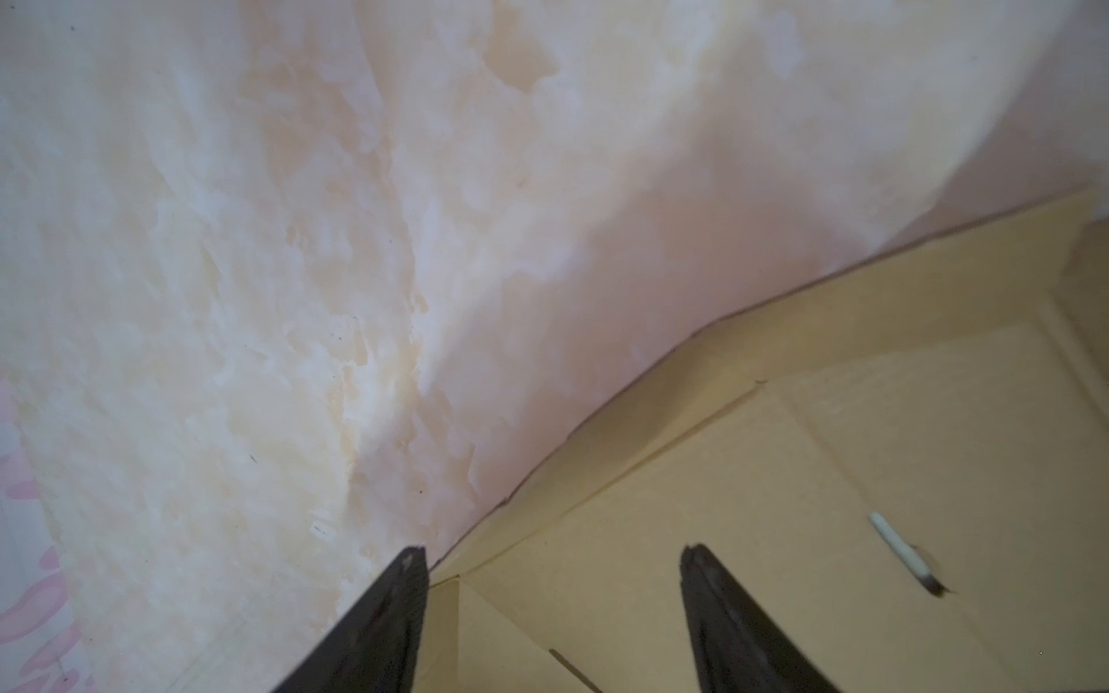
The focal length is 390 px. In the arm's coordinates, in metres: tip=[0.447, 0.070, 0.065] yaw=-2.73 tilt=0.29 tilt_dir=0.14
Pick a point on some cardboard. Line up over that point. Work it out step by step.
Cardboard: at (907, 391)
Going straight down, the gripper lands at: (587, 437)
Error right in the image ≈ 0.090 m
Error up in the image ≈ 0.029 m
Image right, in the arm's axes = (cos(yaw), sin(yaw)) = (cos(-2.73), sin(-2.73)) = (-0.916, -0.400)
Image up, in the arm's axes = (-sin(yaw), cos(yaw)) = (0.400, -0.916)
Move = error right · image right + error up · image up = 0.090 · (-0.916, -0.400) + 0.029 · (0.400, -0.916) = (-0.071, -0.063) m
Target = tip + move = (0.447, 0.070) + (-0.071, -0.063) = (0.376, 0.007) m
Distance to move = √((-0.071)² + (-0.063)²) = 0.095 m
Lined up before moving (within 0.02 m)? 0.095 ≥ 0.02, so no
